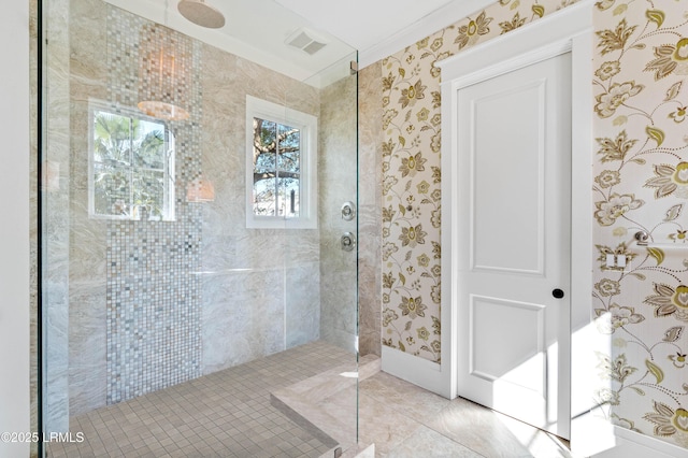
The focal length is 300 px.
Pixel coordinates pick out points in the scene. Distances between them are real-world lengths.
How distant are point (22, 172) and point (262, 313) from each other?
1482 millimetres

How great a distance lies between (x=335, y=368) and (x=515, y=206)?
1.50m

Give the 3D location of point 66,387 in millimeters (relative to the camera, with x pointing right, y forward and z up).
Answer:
(-1334, 1438, -761)

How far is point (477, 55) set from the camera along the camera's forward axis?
76.4 inches

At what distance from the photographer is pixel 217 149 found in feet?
6.73

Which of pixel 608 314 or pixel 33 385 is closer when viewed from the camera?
pixel 33 385

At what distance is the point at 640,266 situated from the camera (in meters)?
1.39

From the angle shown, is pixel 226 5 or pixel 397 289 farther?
pixel 397 289

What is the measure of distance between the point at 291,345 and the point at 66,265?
136 centimetres

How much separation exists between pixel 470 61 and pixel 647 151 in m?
1.11

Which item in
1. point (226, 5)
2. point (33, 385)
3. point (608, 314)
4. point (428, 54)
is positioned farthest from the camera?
point (428, 54)

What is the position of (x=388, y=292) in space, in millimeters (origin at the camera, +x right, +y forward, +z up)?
(373, 2502, -534)

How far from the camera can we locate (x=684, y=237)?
4.25 feet

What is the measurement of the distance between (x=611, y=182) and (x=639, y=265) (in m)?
0.41

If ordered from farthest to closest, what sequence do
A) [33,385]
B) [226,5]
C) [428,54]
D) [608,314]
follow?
[428,54]
[226,5]
[608,314]
[33,385]

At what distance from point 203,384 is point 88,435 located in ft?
1.79

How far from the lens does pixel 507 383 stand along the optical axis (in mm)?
1877

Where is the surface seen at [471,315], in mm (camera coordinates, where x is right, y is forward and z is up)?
(872, 2049, -592)

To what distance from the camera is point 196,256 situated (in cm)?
199

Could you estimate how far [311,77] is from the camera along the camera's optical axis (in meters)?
2.11

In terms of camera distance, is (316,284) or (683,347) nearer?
(683,347)

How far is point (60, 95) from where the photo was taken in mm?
1424

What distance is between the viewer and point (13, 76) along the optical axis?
1177 mm
